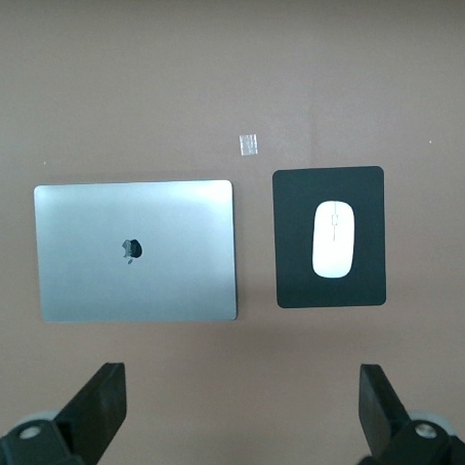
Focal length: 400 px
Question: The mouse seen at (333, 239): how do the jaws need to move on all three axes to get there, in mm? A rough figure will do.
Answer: 106mm right / 2mm up / 427mm forward.

